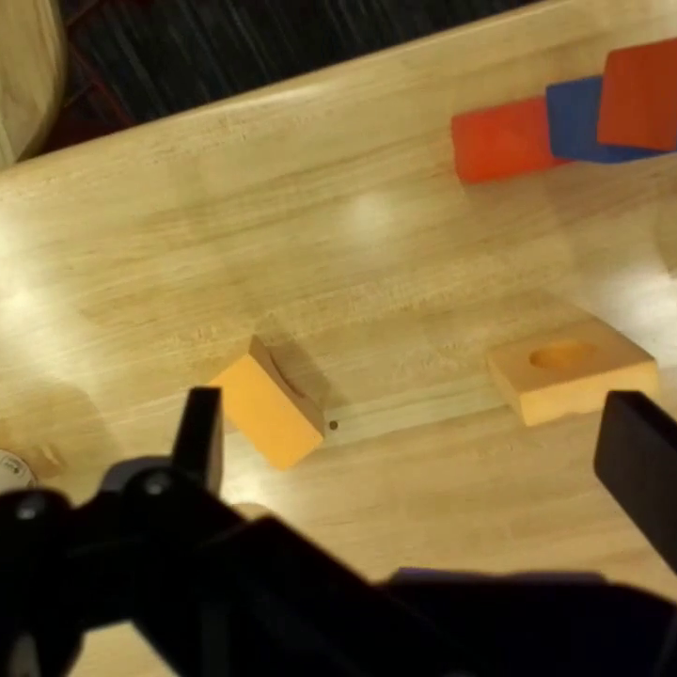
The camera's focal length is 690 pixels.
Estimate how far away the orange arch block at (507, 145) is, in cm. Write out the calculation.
Actual size ≈ 3.8 cm
Edge pixels: (498, 106), (514, 175)
Size in the image = √((514 − 498)² + (175 − 106)²) = 71 px
Depth = focal length × actual size ÷ size in the image = 690 × 3.8 ÷ 71 = 36.9 cm
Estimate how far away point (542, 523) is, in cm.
50.0
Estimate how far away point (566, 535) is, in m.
0.503
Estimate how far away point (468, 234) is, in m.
0.432
